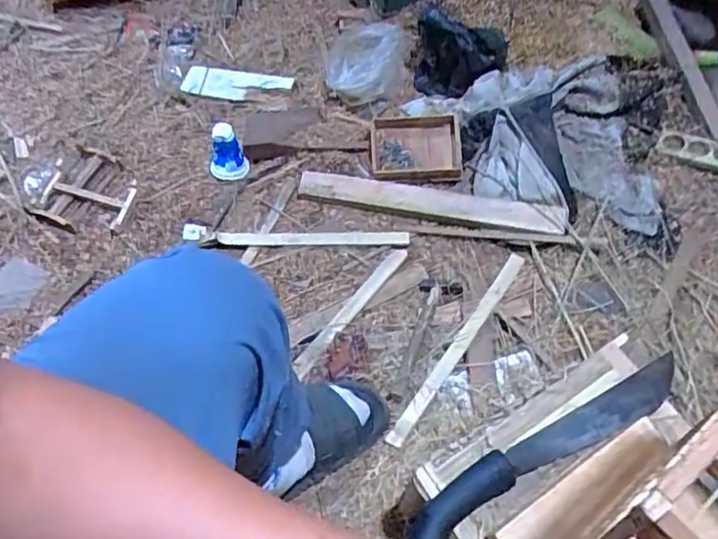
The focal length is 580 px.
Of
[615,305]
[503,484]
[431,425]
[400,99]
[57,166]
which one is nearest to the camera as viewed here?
[503,484]

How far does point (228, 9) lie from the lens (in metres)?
1.259

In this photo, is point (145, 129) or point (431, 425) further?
point (145, 129)

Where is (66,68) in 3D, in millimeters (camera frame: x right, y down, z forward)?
(-569, -391, 1119)

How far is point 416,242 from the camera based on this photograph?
1004 mm

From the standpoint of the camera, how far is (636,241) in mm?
991

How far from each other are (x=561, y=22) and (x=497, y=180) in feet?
1.526

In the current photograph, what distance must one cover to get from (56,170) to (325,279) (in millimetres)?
515

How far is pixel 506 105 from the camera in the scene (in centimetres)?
101.8

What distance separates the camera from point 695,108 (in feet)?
3.658

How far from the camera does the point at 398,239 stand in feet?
3.298

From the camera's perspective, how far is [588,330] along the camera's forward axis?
2.981ft

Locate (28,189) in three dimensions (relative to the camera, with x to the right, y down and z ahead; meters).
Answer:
(-0.568, -0.138, 0.991)

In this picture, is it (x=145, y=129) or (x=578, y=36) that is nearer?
(x=145, y=129)

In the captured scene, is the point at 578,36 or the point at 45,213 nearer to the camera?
the point at 45,213

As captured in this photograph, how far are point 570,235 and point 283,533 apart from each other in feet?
2.635

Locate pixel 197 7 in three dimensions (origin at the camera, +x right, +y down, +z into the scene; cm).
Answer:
(-35.2, -57.2, 125.7)

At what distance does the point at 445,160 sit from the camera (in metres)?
1.015

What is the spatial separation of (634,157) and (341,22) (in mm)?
664

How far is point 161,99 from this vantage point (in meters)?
1.140

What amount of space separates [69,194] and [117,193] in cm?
7.6

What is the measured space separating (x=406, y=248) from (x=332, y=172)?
8.06 inches

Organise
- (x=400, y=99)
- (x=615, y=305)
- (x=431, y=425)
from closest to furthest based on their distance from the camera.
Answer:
1. (x=431, y=425)
2. (x=615, y=305)
3. (x=400, y=99)
